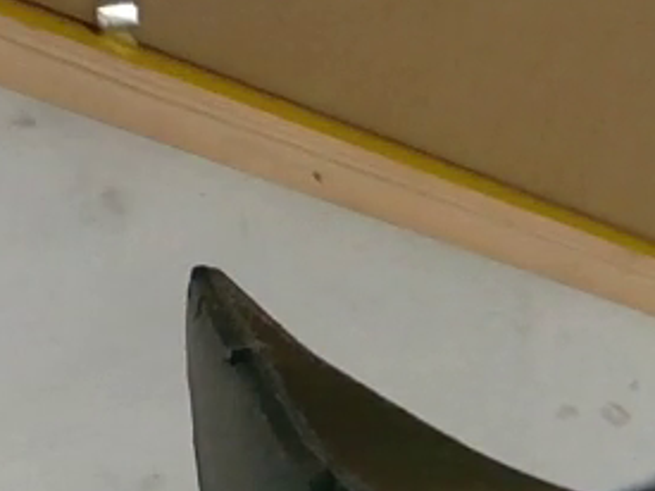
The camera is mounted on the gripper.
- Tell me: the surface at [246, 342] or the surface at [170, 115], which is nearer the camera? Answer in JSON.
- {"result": "surface at [246, 342]"}
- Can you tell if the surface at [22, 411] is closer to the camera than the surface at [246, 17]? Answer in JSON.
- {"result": false}
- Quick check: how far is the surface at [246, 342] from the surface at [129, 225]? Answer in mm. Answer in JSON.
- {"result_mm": 151}
